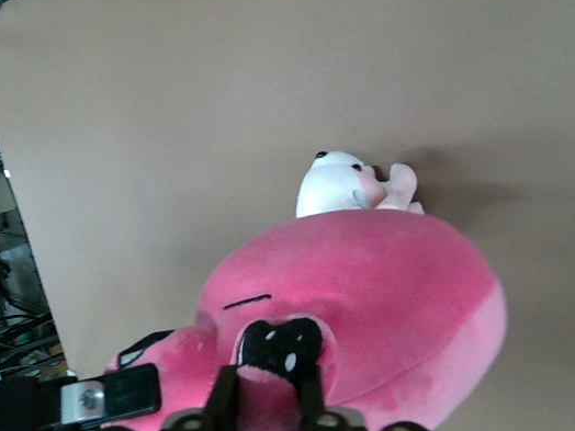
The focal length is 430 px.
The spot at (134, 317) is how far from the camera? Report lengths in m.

about 1.145 meters

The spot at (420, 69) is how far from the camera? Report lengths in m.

about 0.525 meters

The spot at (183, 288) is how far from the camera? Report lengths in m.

about 0.963 meters

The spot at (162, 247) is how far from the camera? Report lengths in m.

about 0.969 meters

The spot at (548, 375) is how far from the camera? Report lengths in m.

about 0.520 meters

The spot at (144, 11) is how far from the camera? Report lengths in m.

about 0.802 meters

